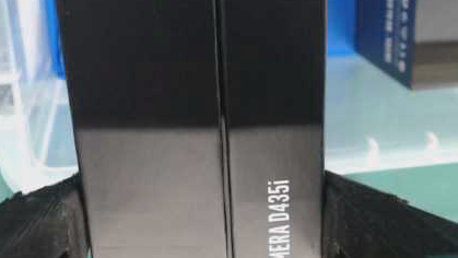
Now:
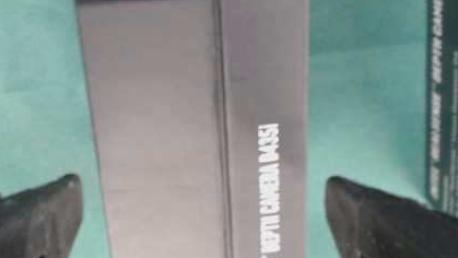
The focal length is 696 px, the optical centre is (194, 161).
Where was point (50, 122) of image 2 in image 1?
out of view
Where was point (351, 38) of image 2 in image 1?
hidden
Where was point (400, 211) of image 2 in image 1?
on the gripper
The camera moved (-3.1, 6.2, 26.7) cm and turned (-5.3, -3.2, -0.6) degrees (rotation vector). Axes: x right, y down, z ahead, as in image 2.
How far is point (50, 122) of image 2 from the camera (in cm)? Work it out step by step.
In image 1: out of view, so can't triangulate
Depth by eye ≈ 25.2 cm
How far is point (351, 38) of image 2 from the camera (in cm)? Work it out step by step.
In image 1: hidden, so can't triangulate
Depth by eye ≈ 24.9 cm
